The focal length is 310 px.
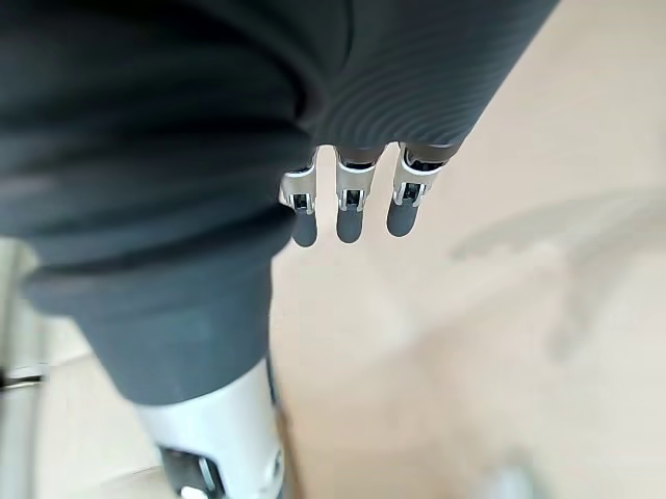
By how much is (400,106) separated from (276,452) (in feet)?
0.31

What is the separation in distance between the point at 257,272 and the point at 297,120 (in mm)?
32

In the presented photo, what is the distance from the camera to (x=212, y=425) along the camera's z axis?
7.0cm

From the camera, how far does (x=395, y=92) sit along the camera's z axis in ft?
0.23

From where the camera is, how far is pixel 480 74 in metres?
0.07

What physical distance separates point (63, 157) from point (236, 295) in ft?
0.11

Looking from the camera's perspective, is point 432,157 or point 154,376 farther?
point 432,157

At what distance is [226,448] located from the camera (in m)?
0.07

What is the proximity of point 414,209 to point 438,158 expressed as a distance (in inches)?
1.87

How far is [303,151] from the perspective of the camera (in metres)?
0.07

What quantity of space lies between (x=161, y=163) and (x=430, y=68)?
56 millimetres

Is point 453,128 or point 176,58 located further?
point 453,128

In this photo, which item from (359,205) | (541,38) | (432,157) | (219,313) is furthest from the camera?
(541,38)

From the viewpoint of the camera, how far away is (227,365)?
0.07m

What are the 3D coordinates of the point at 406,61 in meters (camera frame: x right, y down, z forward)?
(0.016, -0.040, 0.063)

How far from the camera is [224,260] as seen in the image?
0.06 meters

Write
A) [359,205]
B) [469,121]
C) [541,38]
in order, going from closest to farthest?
[469,121] < [359,205] < [541,38]

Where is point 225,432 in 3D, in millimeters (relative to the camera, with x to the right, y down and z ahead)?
(-23, 39, 72)

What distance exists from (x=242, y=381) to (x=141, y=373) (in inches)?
0.81

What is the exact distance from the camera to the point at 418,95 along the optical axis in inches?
2.85

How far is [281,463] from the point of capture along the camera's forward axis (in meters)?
0.09

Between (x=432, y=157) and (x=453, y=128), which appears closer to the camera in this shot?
(x=453, y=128)

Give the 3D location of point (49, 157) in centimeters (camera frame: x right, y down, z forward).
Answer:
(-3.7, -1.4, 4.2)
